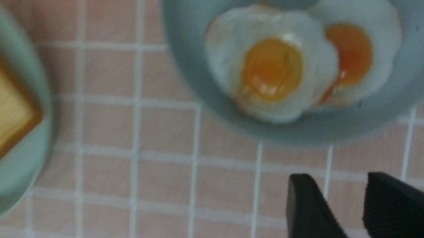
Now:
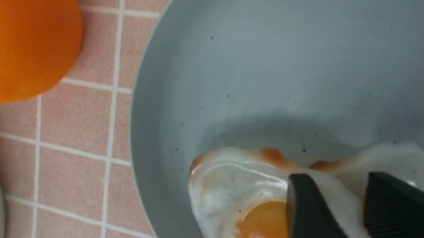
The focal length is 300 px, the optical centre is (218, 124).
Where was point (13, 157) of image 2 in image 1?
[59, 61]
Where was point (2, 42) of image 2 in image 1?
out of view
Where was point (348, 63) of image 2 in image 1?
out of view
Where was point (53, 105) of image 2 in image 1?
[91, 12]
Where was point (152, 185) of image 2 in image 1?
[179, 51]
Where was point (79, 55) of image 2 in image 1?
out of view
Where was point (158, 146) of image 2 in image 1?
[180, 24]
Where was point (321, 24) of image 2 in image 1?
out of view
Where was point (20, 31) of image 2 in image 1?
out of view
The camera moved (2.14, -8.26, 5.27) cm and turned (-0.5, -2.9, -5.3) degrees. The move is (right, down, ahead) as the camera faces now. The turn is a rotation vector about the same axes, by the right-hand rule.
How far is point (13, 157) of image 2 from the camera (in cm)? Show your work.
Match in image 1: (59, 61)
Lens distortion: small
Without the rotation = (59, 61) rotated by (0.5, 2.9, 5.3) degrees = (84, 46)
Parallax in y = 46 - 157 = -111 px
Pixels from centre = 46 - 124 = -78 px
Depth = (focal length * move down - pixels from centre * move ahead) / parallax = (300 * (-8.26) - (-78) * 5.27) / (-111) = (-2478 - (-411.06)) / (-111) = -2066.94 / (-111) = 18.6 cm
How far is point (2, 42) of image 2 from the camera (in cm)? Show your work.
Match in image 1: out of view, so can't triangulate
Estimated depth ~ 11.5 cm
